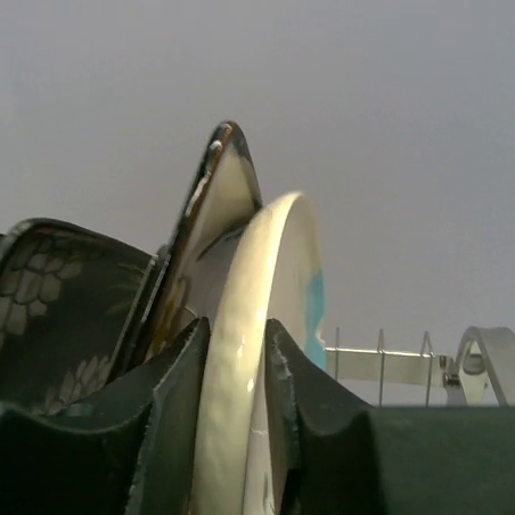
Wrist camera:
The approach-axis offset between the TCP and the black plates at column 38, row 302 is 3.0 cm.
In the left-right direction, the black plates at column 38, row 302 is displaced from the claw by 8.6 cm left.
